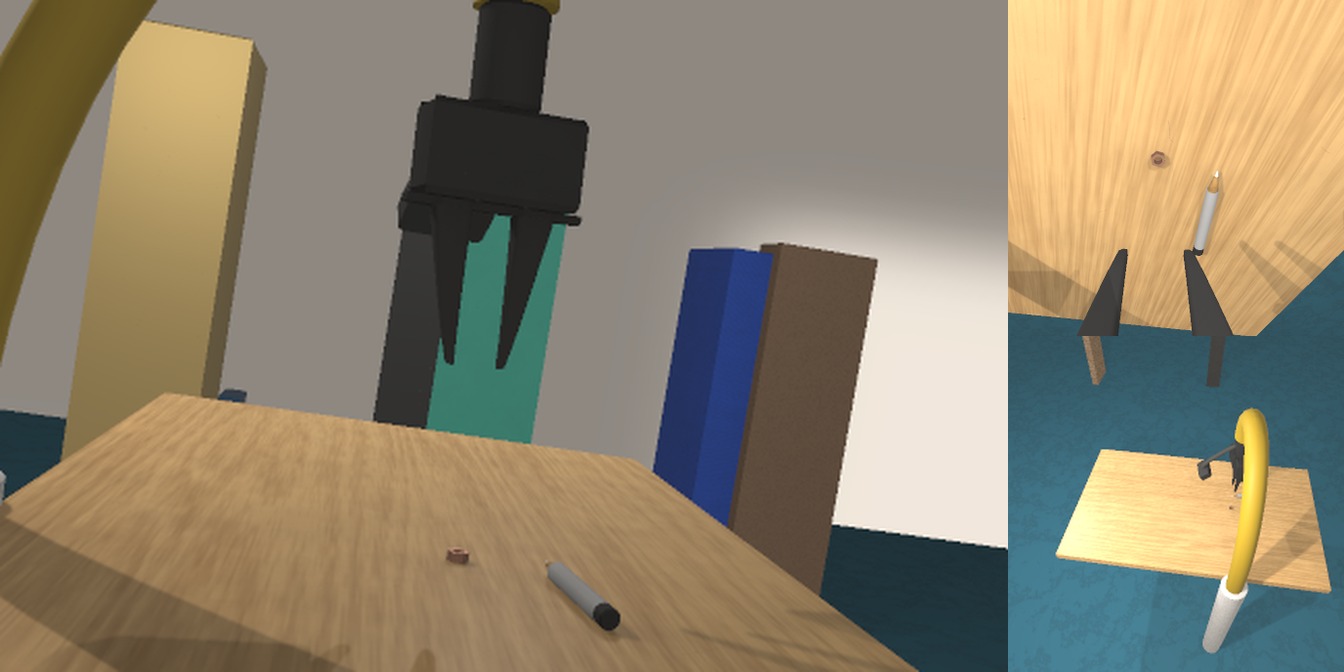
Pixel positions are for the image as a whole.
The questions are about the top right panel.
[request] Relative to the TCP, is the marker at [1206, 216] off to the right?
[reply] yes
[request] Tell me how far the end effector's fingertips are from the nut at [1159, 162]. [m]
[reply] It's 0.127 m.
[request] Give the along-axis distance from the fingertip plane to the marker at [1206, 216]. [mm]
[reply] About 122 mm.
